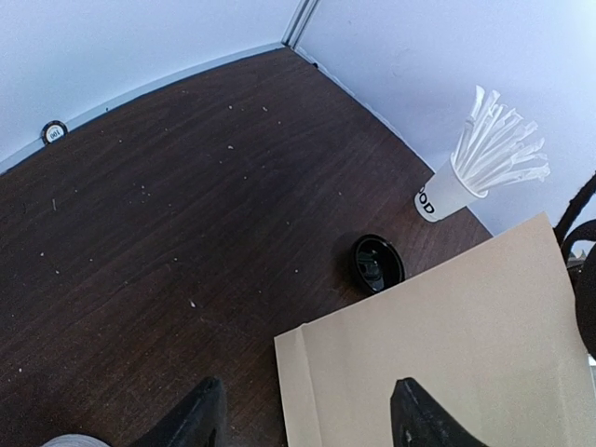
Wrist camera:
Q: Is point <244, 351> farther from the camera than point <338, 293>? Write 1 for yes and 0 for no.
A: 0
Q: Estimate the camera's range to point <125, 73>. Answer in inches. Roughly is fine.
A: It's 15 in away.
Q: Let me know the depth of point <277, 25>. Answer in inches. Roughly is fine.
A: About 23 in from the camera.
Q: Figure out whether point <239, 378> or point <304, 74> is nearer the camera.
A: point <239, 378>
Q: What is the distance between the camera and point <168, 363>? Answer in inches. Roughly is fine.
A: 10 in from the camera.
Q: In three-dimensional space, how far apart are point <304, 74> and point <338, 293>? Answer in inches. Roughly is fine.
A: They're about 18 in apart.
